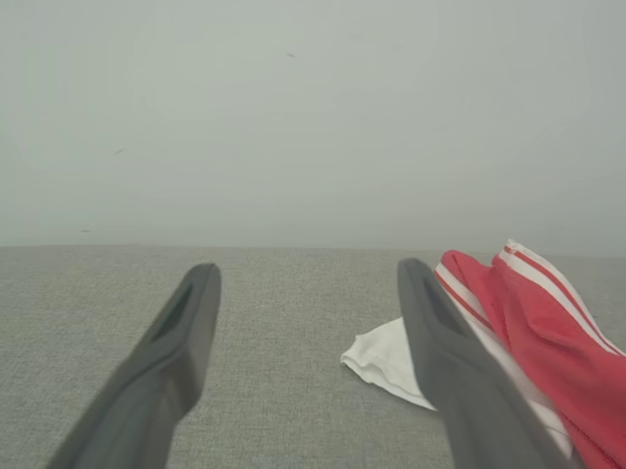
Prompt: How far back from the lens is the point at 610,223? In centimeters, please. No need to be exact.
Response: About 60 centimeters.

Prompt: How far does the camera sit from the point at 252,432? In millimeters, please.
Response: About 236 millimeters.

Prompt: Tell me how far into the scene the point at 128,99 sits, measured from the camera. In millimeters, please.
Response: About 530 millimeters.

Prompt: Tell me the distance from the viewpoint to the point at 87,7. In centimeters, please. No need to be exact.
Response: About 49 centimeters.

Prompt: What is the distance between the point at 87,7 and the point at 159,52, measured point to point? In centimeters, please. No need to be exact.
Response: About 8 centimeters.

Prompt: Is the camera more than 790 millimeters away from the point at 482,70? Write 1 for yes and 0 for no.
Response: 0

